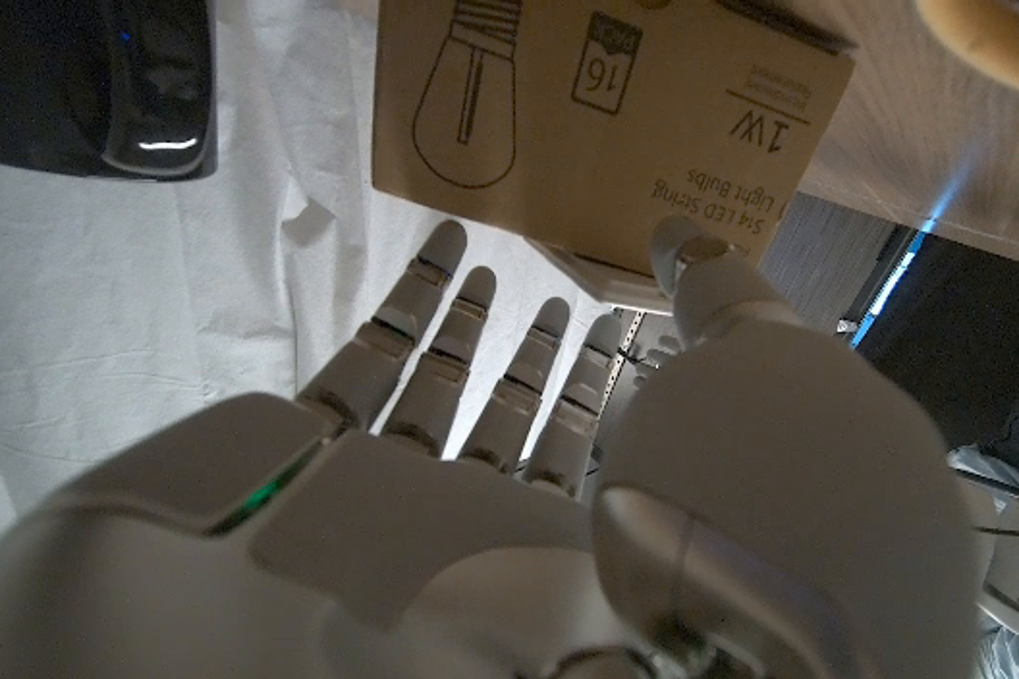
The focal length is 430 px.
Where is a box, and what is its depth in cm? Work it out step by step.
Position in the image: (587, 116)
Edge pixels: (375, 137), (819, 137)
Apparent size = 819 - 375 = 444 px
Actual size ≈ 15.3 cm
Depth = focal length × actual size / apparent size = 430 × 15.3 / 444 = 14.8 cm
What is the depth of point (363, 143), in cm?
59.6
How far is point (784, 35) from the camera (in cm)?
13.7
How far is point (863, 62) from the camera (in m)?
0.153
